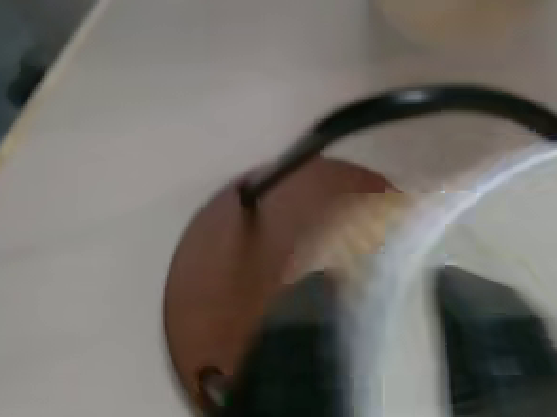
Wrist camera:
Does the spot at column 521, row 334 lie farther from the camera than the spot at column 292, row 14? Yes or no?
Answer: no
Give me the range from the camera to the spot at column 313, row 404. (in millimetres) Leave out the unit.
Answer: 68
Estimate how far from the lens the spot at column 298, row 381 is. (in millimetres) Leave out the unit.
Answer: 71
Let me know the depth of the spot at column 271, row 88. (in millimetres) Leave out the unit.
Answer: 278
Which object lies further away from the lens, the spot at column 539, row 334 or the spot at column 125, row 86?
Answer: spot at column 125, row 86
